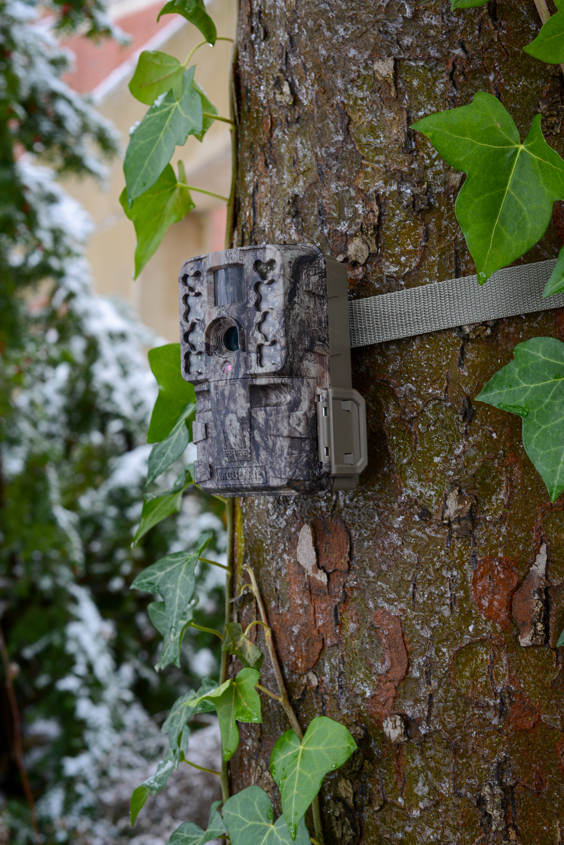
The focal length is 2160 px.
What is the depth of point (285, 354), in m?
1.074
